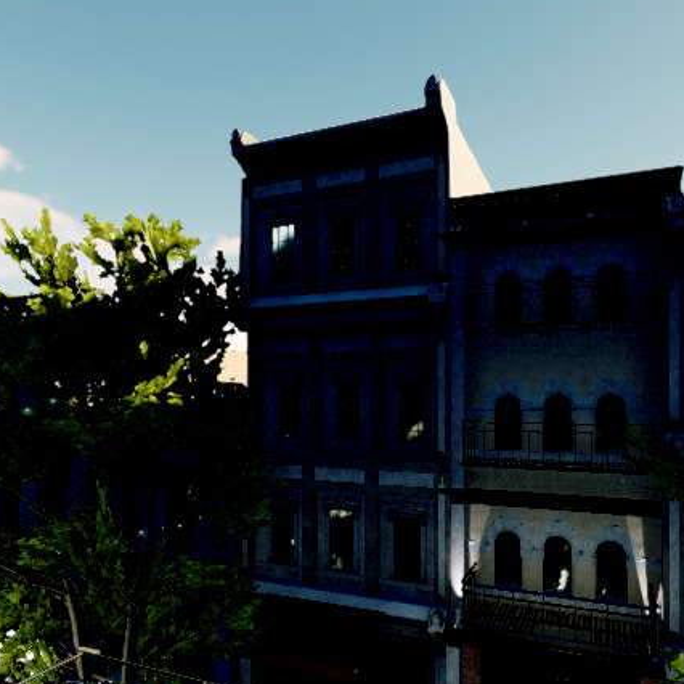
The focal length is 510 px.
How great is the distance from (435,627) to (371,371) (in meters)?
5.58

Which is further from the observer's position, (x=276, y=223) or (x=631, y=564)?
(x=276, y=223)

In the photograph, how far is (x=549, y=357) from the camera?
9831 mm

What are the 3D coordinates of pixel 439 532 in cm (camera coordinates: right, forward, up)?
(204, 1027, -399)

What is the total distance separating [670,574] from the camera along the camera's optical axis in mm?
8068

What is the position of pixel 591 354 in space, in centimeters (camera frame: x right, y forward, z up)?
(484, 947, -22)

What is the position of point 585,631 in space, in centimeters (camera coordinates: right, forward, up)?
(469, 892, -559)

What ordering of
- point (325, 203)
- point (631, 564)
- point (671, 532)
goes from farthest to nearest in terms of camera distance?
point (325, 203)
point (631, 564)
point (671, 532)

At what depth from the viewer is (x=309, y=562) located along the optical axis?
11.6 metres

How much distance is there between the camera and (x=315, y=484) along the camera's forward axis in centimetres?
1175

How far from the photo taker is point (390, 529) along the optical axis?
10.9 m

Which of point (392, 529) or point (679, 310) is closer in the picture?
point (679, 310)

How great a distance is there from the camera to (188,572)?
8.65m

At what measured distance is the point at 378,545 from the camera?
35.9ft

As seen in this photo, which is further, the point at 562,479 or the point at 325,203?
the point at 325,203

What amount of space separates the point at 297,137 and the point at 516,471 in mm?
8898

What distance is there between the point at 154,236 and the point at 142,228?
2.32 feet

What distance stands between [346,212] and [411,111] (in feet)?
8.25

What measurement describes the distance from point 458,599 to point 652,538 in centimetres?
402

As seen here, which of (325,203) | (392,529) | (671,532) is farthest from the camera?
(325,203)

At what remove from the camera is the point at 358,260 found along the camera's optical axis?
39.3ft

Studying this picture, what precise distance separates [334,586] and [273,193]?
944cm

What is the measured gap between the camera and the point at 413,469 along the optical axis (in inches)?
422
